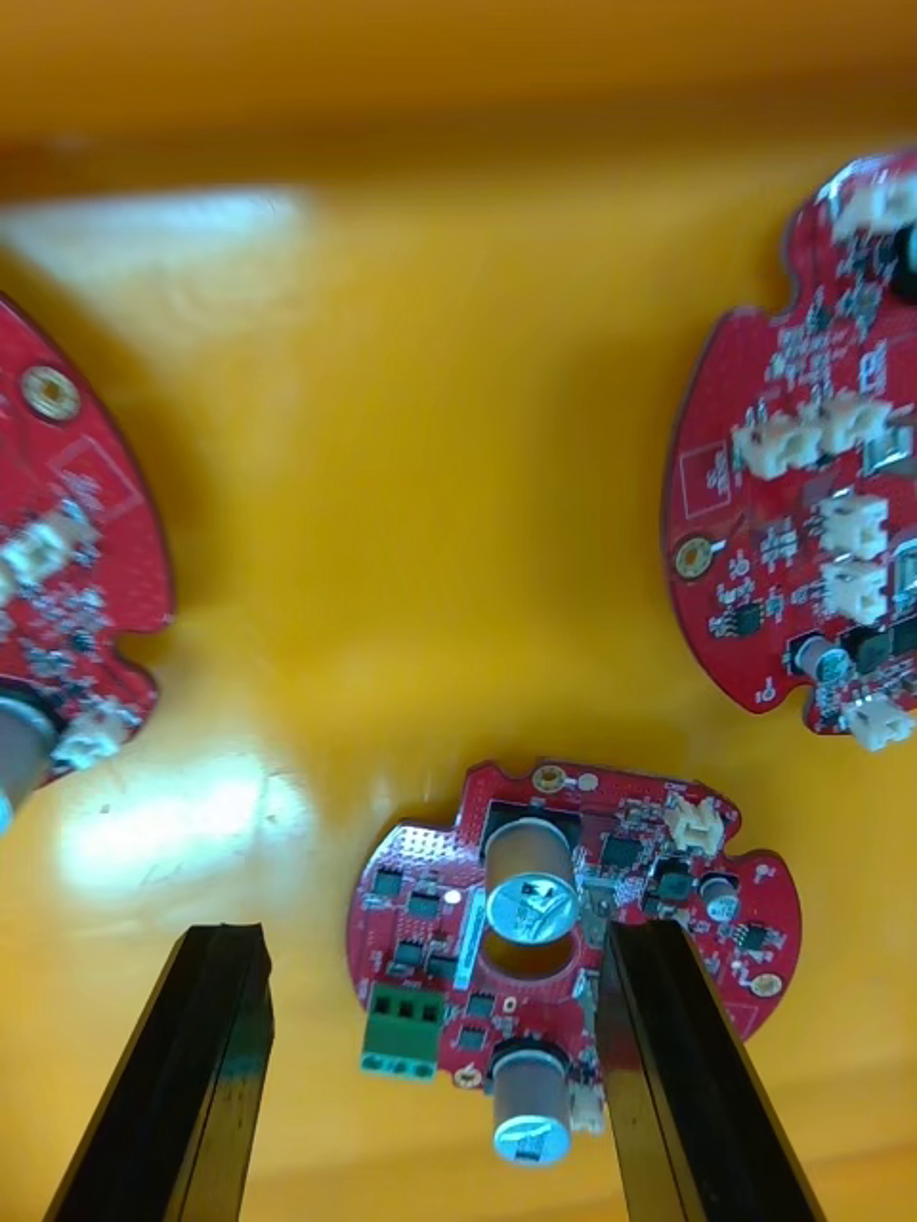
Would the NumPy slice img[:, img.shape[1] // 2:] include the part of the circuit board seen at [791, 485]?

yes

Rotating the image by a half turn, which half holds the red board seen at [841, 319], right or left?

left

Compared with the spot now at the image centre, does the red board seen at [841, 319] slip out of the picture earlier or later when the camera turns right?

later

